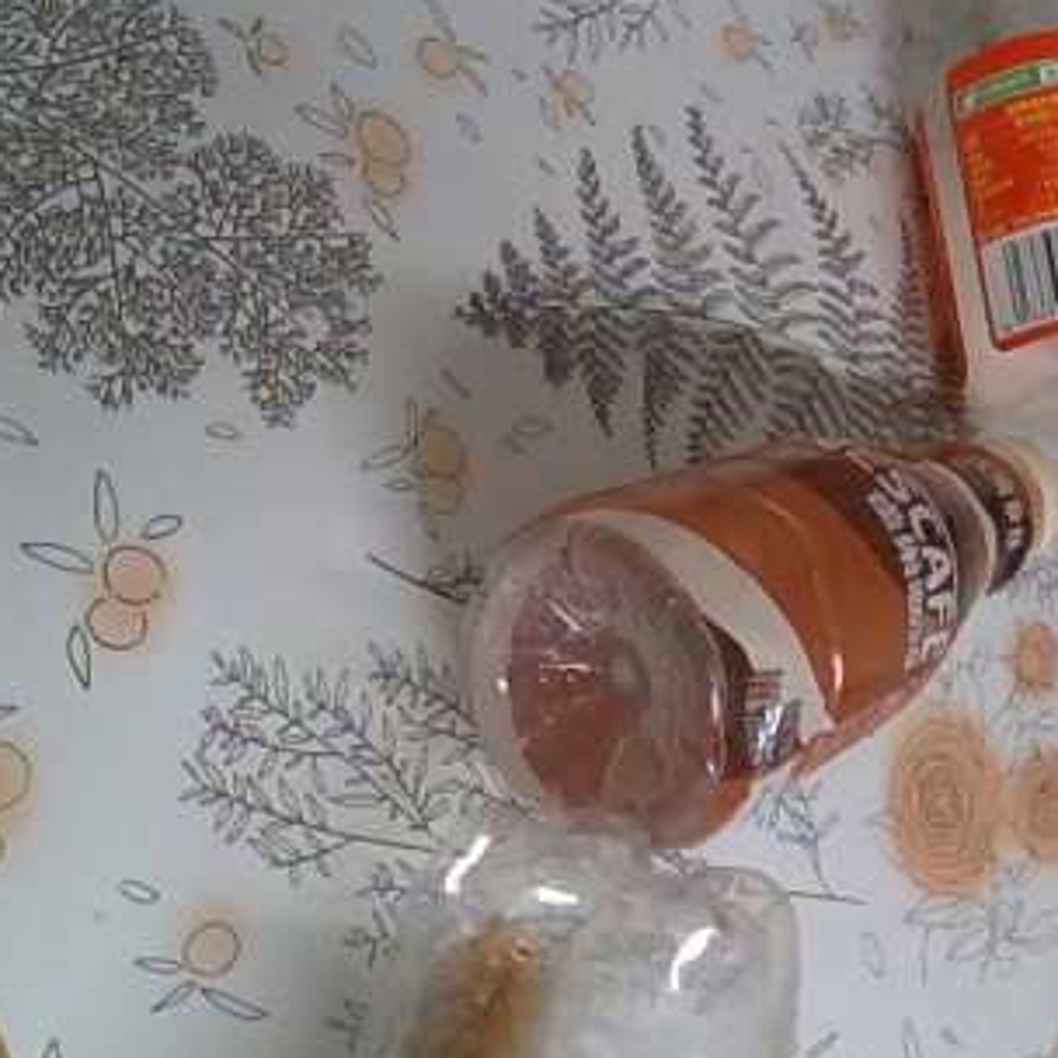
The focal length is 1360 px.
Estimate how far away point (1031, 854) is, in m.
0.34
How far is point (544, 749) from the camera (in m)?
0.22
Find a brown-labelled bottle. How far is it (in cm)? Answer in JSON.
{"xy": [694, 631], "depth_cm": 19.7}
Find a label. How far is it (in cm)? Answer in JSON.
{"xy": [1056, 127], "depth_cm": 31.5}
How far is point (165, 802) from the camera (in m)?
0.21
